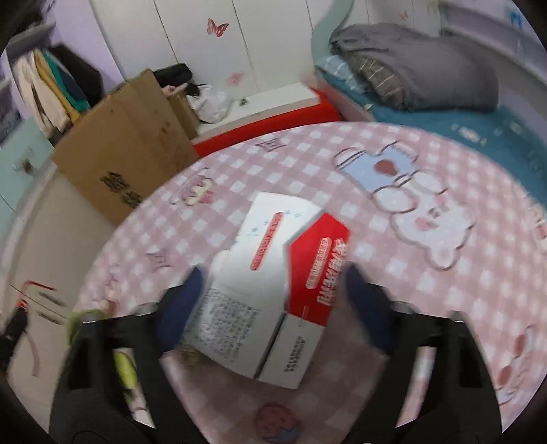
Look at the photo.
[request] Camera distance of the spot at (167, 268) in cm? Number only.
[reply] 15.4
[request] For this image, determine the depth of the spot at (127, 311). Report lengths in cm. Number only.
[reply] 13.5
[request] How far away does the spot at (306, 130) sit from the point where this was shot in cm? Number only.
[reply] 22.0
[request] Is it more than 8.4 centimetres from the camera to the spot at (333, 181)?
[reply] yes
